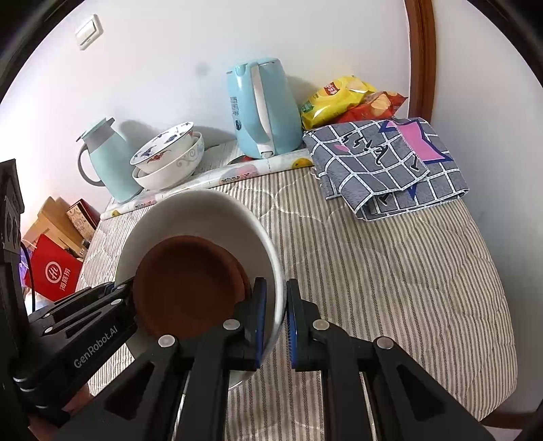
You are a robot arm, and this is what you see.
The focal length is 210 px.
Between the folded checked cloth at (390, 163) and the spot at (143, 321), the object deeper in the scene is the folded checked cloth at (390, 163).
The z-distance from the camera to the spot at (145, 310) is 4.0 inches.
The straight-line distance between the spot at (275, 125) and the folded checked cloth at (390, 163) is 8.7 inches.
